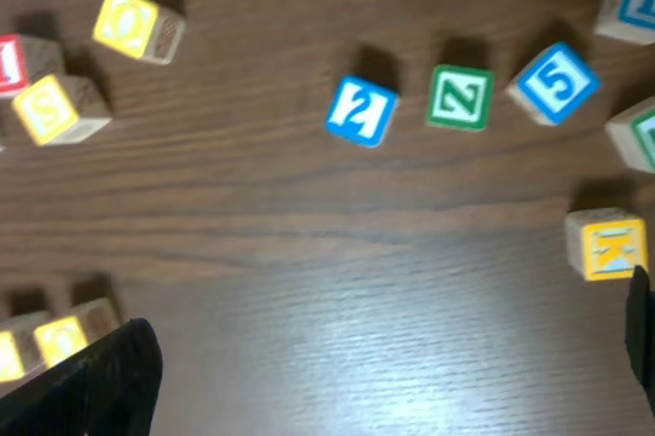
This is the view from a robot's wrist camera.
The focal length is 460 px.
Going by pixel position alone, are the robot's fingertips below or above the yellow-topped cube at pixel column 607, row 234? In the photo, the robot's fingertips are below the yellow-topped cube at pixel column 607, row 234.
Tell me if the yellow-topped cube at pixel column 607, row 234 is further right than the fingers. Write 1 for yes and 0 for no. 1
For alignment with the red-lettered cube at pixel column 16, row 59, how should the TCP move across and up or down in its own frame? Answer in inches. To center the red-lettered cube at pixel column 16, row 59 on the tool axis, the gripper moves 8.0 inches to the left and 1.0 inches up.
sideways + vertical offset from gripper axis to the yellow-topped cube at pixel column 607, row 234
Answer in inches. Shift 4.5 inches to the right and 2.1 inches down.
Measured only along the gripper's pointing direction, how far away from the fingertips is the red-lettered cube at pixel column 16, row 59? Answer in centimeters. 18.4 centimeters along the approach axis.
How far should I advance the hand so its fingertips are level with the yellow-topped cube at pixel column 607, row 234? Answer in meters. Still 0.131 meters.
